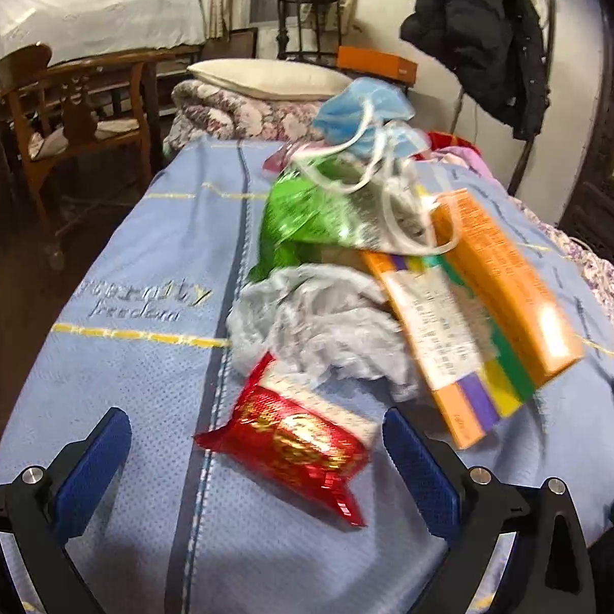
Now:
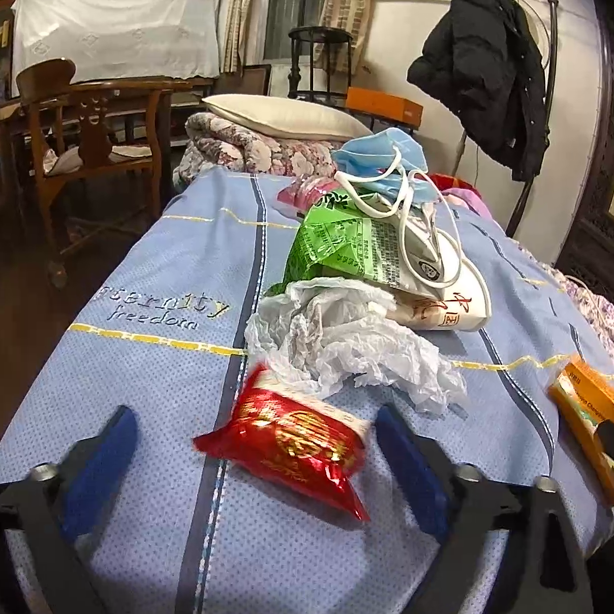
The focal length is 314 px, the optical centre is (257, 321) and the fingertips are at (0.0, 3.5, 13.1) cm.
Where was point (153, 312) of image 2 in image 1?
[133, 305]
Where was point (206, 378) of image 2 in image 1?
[186, 375]
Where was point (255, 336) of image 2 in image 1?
[238, 325]
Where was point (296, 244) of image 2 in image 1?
[265, 221]
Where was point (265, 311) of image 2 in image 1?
[249, 299]
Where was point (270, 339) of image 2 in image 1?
[254, 329]
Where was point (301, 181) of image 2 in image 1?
[287, 148]
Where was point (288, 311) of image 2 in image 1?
[273, 299]
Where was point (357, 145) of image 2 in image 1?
[334, 106]
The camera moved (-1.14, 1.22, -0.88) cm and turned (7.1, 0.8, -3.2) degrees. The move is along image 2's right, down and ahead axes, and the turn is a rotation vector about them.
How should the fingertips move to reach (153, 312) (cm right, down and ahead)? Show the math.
Match in image 1: (133, 305)
Lens distortion: too large to triangulate
Depth ≈ 17.1 cm
Right of the camera ≈ -5.9 cm
Down from the camera ≈ -0.5 cm
From the fingertips = (right, down, depth) − fingertips = (-5.9, -0.5, 17.1) − (0.0, 3.5, 13.1) = (-5.9, -4.0, 4.0) cm
Would closing now pinch that exact spot? no
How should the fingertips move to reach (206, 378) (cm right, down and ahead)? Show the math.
Match in image 1: (186, 375)
Lens distortion: small
Corrected for the turn = (186, 375) rotated by (-7.1, -0.8, 3.2) degrees = (175, 412)
Parallax in y = 412 − 378 = 34 px
Pixels from centre = 412 − 321 = 91 px
Depth = (focal length × move down − pixels from centre × move ahead) ÷ parallax = (314 × 1.22 − 91 × (-0.88)) ÷ 34 = (383.08 − (-80.08)) ÷ 34 = 463.16 ÷ 34 = 13.6 cm
Right of the camera = (x − centre x) × depth ÷ focal length = (206 − 257) × 13.6 ÷ 314 = -2.2 cm
Down from the camera = (y − centre y) × depth ÷ focal length = (378 − 321) × 13.6 ÷ 314 = 2.5 cm
From the fingertips = (right, down, depth) − fingertips = (-2.2, 2.5, 13.6) − (0.0, 3.5, 13.1) = (-2.2, -1.0, 0.5) cm
Would closing now pinch that exact spot? maybe
